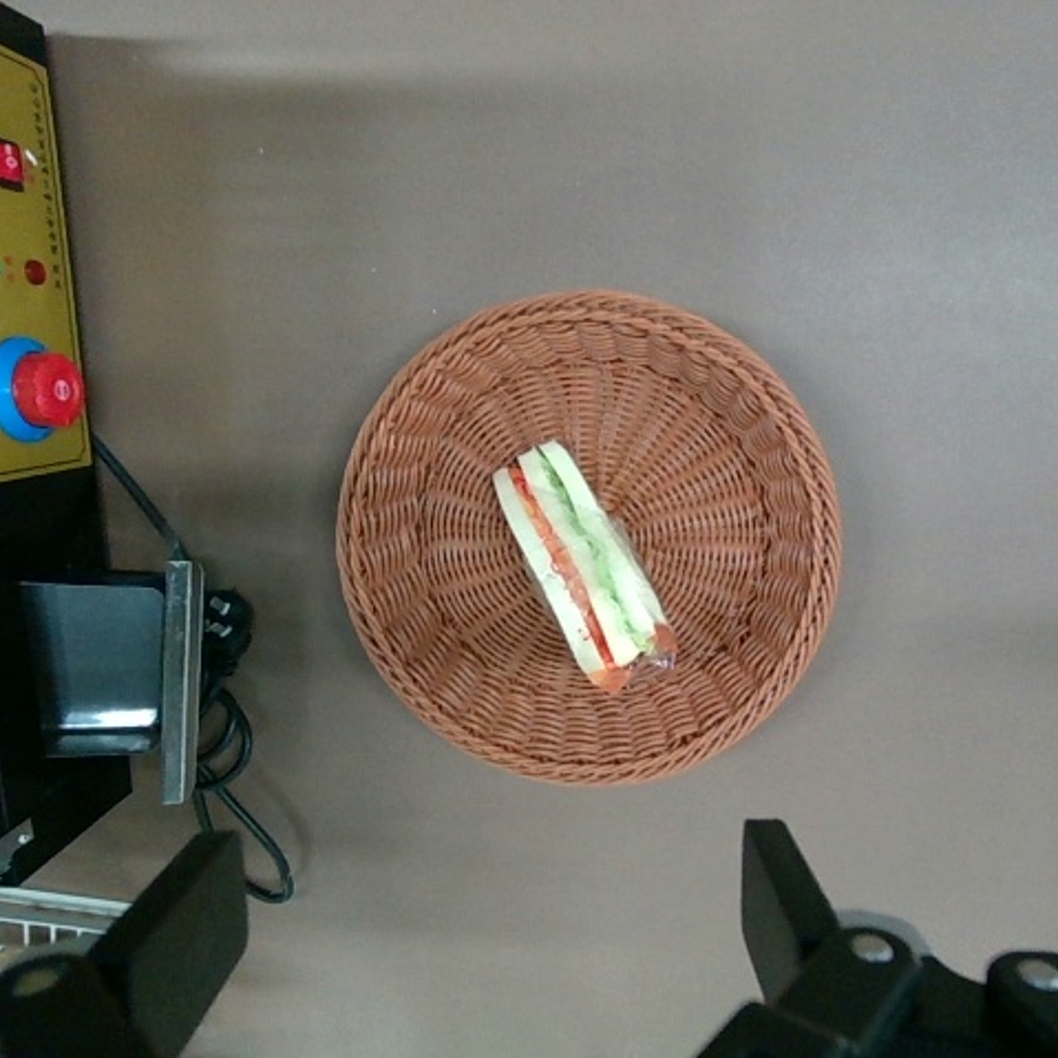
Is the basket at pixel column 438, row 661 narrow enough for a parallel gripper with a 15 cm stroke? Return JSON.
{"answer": false}
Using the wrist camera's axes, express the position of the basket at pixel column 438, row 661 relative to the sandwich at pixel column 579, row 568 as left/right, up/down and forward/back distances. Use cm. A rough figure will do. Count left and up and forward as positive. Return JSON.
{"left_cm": 9, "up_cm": -6, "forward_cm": 8}
